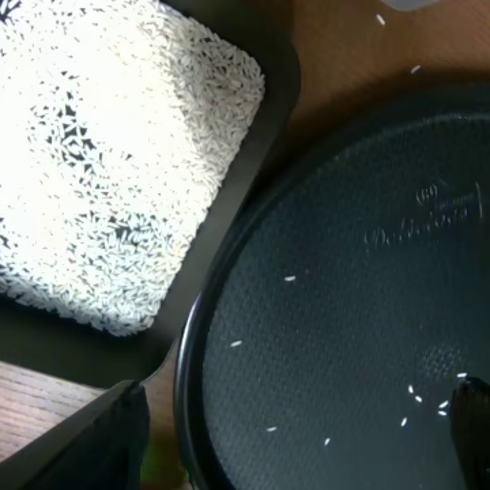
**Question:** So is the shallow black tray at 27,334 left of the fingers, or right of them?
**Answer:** left

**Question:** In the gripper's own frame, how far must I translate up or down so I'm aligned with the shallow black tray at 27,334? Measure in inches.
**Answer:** 2.4 down

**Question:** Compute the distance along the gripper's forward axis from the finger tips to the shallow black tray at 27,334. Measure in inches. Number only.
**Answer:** 4.0

